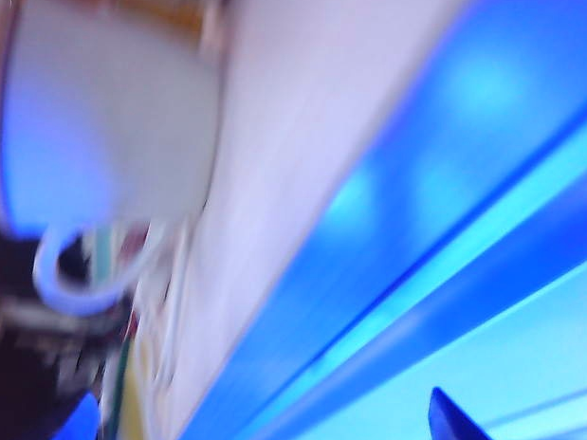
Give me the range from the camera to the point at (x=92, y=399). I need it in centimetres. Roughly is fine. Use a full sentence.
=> The camera sees the point at (x=92, y=399) at a depth of 9 cm.
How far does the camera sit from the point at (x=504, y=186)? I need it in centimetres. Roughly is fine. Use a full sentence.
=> The depth of the point at (x=504, y=186) is 6 cm.
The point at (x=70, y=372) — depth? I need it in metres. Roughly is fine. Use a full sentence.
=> Measured from the camera, the point at (x=70, y=372) is 1.51 m away.
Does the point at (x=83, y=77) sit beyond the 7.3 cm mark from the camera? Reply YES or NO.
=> YES
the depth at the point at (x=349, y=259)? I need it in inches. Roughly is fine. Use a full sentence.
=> In this image, the depth of the point at (x=349, y=259) is roughly 3 in.
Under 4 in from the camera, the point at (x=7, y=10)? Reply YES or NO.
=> NO
